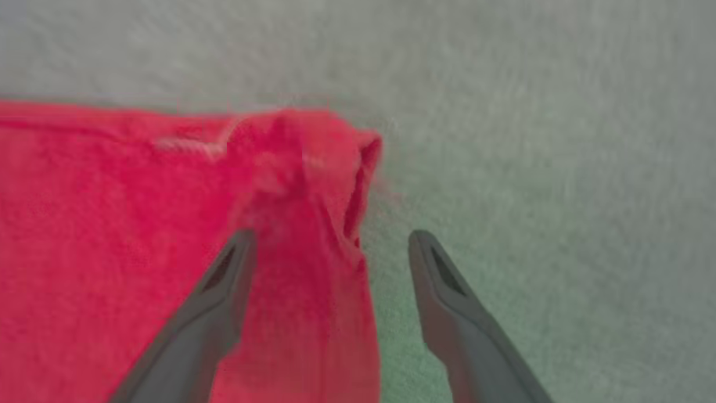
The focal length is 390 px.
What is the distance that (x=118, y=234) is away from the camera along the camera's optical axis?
0.385ft

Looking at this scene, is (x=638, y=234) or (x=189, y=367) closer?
(x=189, y=367)

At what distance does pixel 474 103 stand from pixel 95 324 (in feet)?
0.50

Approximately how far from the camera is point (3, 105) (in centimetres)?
11.4

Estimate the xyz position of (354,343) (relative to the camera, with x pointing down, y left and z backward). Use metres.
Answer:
(0.047, 0.001, -0.130)

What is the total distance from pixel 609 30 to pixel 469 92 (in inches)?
2.91

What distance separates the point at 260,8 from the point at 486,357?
136mm

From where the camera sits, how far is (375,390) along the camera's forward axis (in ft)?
0.44

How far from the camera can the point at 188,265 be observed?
120 mm

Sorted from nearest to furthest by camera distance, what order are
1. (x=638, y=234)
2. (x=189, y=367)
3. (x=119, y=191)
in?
1. (x=189, y=367)
2. (x=119, y=191)
3. (x=638, y=234)

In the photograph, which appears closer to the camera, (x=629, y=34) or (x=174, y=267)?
(x=174, y=267)

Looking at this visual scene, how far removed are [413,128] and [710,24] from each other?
157 mm

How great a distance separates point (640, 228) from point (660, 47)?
83 millimetres

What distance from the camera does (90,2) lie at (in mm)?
131

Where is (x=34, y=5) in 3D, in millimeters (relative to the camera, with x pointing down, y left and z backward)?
(-73, 121, -127)

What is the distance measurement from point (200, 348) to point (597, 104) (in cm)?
16.8

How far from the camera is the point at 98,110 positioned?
0.386 ft

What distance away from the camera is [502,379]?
0.07m

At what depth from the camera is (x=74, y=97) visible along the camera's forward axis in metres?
0.13

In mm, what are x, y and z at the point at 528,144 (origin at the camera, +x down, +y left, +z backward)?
(-22, -65, -152)

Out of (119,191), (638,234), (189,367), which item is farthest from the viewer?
(638,234)

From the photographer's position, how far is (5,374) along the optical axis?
0.361 feet

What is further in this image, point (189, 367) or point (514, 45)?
point (514, 45)
